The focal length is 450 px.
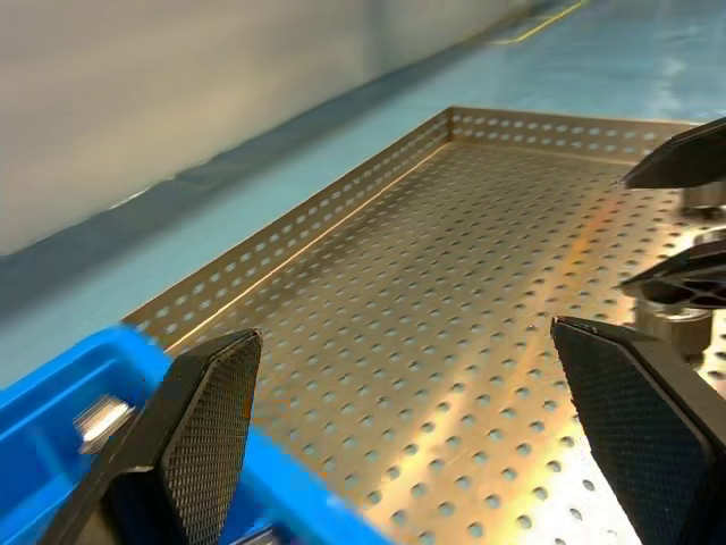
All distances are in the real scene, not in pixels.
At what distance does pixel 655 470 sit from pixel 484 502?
0.499 ft

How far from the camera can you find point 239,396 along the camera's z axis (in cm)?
9.1

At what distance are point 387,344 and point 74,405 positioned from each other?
18.1cm

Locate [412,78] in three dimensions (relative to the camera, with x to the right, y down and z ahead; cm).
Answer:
(8.3, -33.7, 76.4)

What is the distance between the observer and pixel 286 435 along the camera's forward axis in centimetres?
24.7

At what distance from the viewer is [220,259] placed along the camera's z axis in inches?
13.99

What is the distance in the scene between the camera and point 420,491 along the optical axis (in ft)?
0.700

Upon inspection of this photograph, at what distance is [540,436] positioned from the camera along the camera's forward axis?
0.731 feet

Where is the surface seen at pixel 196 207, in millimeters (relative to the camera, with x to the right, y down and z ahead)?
(-190, -78, 508)

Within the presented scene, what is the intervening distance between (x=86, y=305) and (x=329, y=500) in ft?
1.098

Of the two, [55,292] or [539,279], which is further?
[55,292]

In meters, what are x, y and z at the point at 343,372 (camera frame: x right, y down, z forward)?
(-0.013, 0.060, 0.277)

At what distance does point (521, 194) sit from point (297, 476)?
1.072 feet

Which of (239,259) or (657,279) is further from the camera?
(239,259)

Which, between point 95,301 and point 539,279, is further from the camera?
point 95,301

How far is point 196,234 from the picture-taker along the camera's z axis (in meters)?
0.461

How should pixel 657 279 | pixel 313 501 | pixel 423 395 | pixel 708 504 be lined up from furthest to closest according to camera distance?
pixel 423 395, pixel 657 279, pixel 313 501, pixel 708 504

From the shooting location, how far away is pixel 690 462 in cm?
6.2

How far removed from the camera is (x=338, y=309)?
0.326 meters

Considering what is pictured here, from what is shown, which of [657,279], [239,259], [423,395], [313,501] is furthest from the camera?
[239,259]

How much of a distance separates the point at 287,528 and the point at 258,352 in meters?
0.096

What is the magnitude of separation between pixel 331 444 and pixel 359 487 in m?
0.029

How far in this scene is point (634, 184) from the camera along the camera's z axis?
0.857 feet
